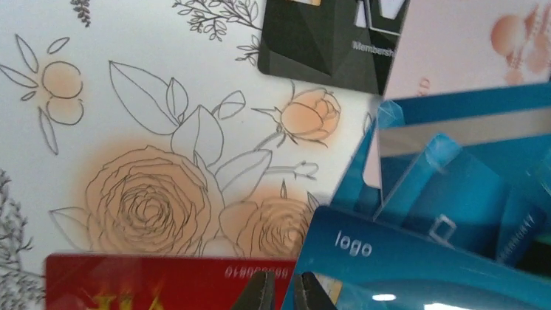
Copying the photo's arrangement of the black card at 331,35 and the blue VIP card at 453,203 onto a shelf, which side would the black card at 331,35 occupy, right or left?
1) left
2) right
1)
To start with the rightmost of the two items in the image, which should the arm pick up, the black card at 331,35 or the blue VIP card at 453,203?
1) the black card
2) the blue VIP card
2)
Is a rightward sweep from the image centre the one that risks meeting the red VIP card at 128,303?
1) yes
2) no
2)
